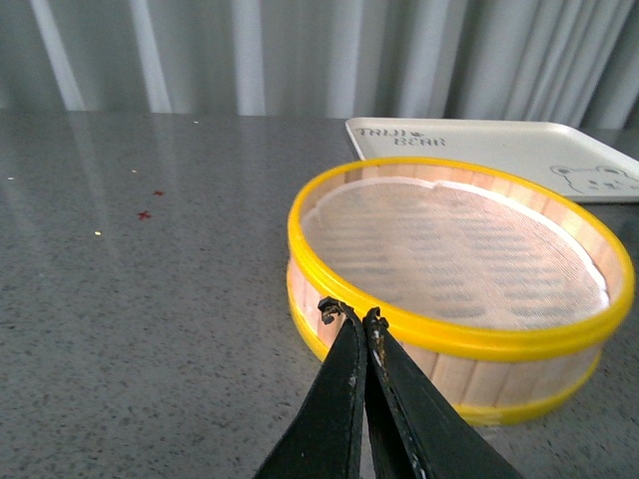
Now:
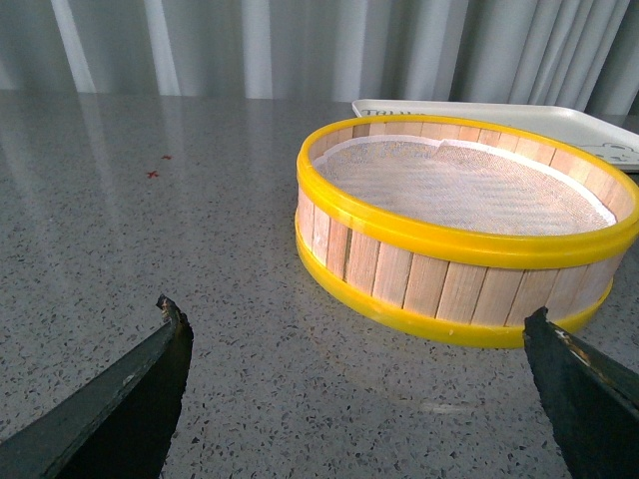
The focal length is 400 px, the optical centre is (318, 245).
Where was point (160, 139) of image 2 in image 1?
[151, 169]
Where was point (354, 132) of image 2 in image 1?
[347, 177]
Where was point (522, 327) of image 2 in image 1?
[511, 407]
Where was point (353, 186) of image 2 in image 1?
[346, 238]
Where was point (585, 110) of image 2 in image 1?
[579, 124]
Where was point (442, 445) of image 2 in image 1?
out of view
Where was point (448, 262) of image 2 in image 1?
[438, 354]
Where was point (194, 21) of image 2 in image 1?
[184, 39]
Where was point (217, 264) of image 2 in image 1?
[209, 328]
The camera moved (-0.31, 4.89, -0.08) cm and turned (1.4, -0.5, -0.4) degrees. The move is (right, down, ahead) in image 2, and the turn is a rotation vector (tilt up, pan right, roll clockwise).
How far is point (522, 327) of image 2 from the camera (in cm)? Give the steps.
In image 1: (511, 407)
Lens distortion: small
Without the rotation = (511, 407) rotated by (-1.4, 0.5, 0.4) degrees = (516, 421)
Parallax in y = 421 - 327 = 94 px
Pixels from centre = 421 - 245 = 176 px
Depth = (focal length * move down - pixels from centre * move ahead) / parallax = (400 * 4.89 - 176 * (-0.08)) / 94 = (1956 - (-14.08)) / 94 = 1970.08 / 94 = 21.0 cm
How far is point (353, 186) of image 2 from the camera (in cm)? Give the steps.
In image 1: (346, 238)
Lens distortion: small
Without the rotation = (346, 238) rotated by (-1.4, 0.5, 0.4) degrees = (350, 248)
Parallax in y = 248 - 186 = 62 px
Pixels from centre = 248 - 245 = 3 px
Depth = (focal length * move down - pixels from centre * move ahead) / parallax = (400 * 4.89 - 3 * (-0.08)) / 62 = (1956 - (-0.24)) / 62 = 1956.24 / 62 = 31.6 cm
